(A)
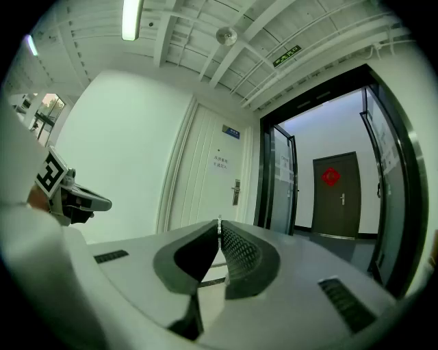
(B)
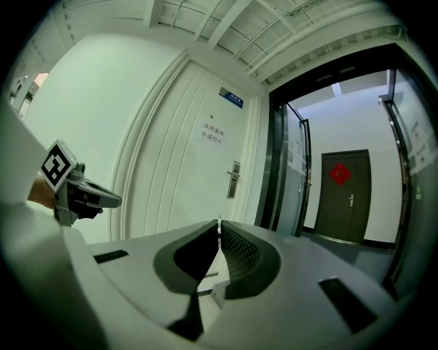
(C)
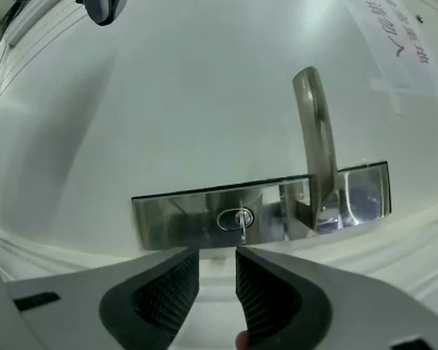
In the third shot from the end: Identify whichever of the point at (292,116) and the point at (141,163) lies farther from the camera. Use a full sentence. Given the point at (292,116) and the point at (141,163), the farther one from the lens is the point at (292,116).
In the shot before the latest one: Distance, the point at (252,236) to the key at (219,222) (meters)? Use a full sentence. As the crow flies, the point at (252,236) to the key at (219,222) is 0.04 m.
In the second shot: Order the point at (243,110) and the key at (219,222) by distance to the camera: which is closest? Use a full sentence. Comparing the point at (243,110) with the key at (219,222), the nearer to the camera is the key at (219,222).
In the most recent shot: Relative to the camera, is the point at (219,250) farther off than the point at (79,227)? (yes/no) no
